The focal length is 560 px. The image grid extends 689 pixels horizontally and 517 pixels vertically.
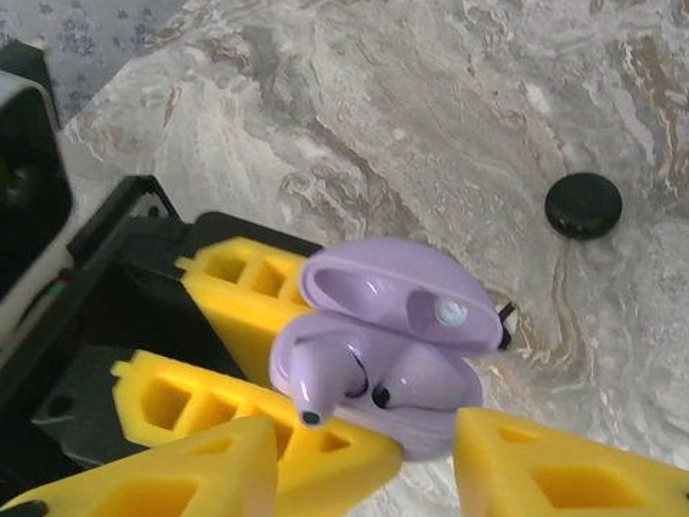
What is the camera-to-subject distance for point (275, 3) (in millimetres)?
591

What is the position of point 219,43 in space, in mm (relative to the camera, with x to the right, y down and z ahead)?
(-135, -234, 597)

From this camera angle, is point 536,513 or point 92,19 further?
point 92,19

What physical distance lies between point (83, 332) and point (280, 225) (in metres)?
0.334

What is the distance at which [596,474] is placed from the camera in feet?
0.232

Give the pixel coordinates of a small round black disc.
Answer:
[585,205]

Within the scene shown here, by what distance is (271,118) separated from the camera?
0.526m

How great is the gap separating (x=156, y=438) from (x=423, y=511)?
27.7 cm

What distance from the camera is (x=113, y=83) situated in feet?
2.090

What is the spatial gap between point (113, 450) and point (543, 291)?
0.316 metres

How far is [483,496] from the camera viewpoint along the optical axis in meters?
0.077

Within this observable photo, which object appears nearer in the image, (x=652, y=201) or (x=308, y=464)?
(x=308, y=464)

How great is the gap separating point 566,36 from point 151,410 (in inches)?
17.55

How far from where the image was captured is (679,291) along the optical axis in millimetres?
344

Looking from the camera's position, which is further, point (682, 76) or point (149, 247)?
point (682, 76)

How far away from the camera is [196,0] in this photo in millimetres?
644

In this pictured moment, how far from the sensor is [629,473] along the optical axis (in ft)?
0.222

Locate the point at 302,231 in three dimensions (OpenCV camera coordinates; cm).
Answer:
(-3.4, -2.3, 46.4)
